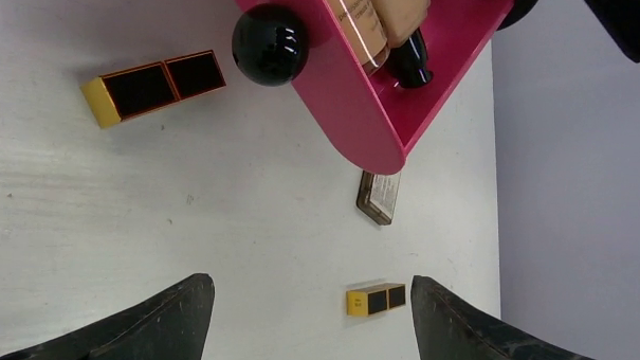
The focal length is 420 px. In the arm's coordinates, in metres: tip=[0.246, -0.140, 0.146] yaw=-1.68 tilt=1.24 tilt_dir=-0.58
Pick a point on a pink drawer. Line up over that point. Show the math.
Pink drawer: pixel (373, 122)
Where the gripper would land: (127, 284)
Gap right in the image ≈ 0.040 m
Gap up in the image ≈ 0.074 m
Image right, in the arm's axes = (cos(yaw), sin(yaw)) = (cos(-1.68), sin(-1.68)) = (-0.109, -0.994)
Image up, in the arm's axes = (-sin(yaw), cos(yaw)) = (0.994, -0.109)
Move = gap right × image right + gap up × image up = 0.040 × (-0.109, -0.994) + 0.074 × (0.994, -0.109) = (0.069, -0.048) m
Goal = tip + move = (0.246, -0.140) + (0.069, -0.048) = (0.315, -0.188) m
Length of the move = √(0.069² + (-0.048)²) = 0.084 m
Already lined up (within 0.02 m)? 0.084 ≥ 0.02, so no
